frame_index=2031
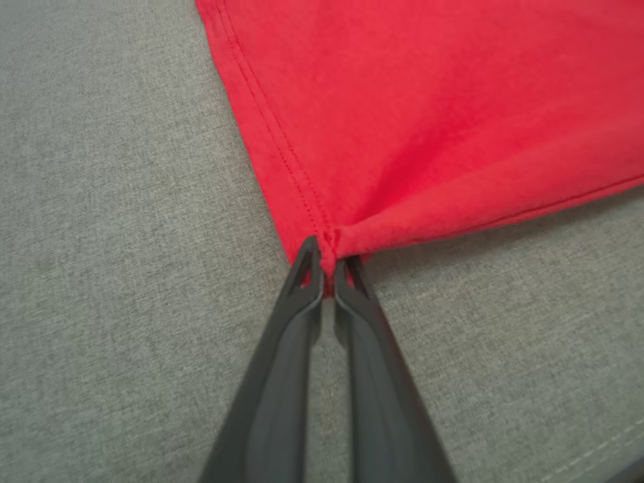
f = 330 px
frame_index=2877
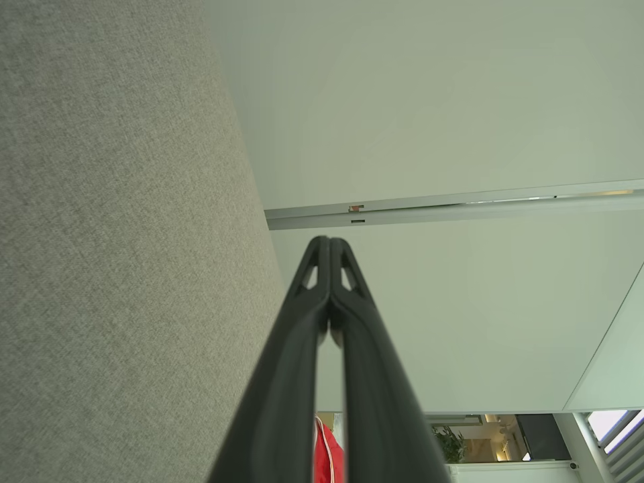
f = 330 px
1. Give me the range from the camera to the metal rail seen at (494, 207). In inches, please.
~28.9 inches
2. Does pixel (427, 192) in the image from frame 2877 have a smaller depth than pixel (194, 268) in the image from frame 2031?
no
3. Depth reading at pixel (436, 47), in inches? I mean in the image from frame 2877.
~22.4 inches
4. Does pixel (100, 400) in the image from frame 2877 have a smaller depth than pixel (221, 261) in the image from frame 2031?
no
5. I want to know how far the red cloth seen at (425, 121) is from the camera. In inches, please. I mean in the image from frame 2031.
~6.0 inches
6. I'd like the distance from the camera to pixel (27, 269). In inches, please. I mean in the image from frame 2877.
~5.0 inches
